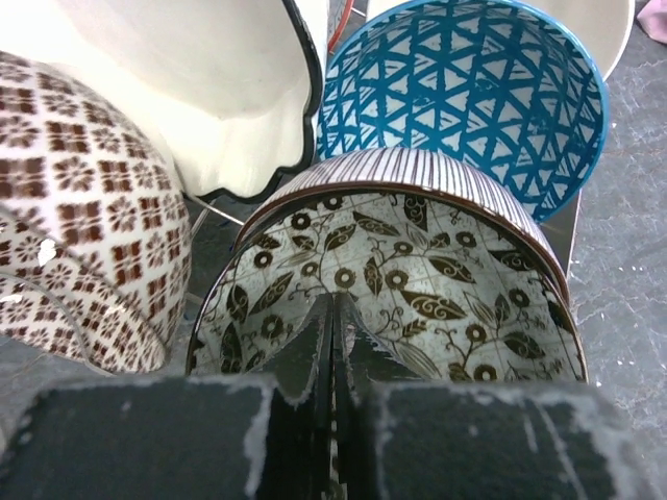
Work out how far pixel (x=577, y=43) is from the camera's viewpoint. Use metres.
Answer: 0.125
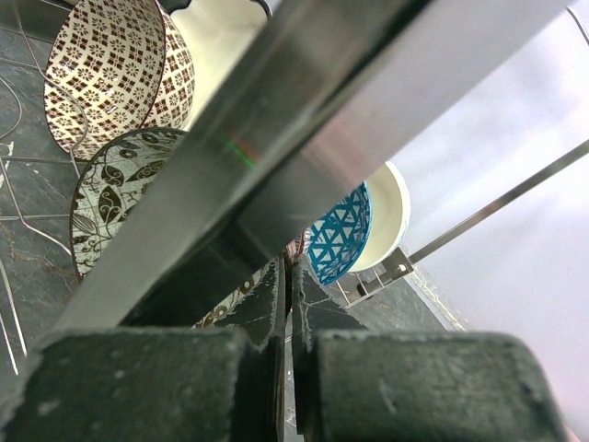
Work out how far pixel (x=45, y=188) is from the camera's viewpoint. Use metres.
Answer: 0.251
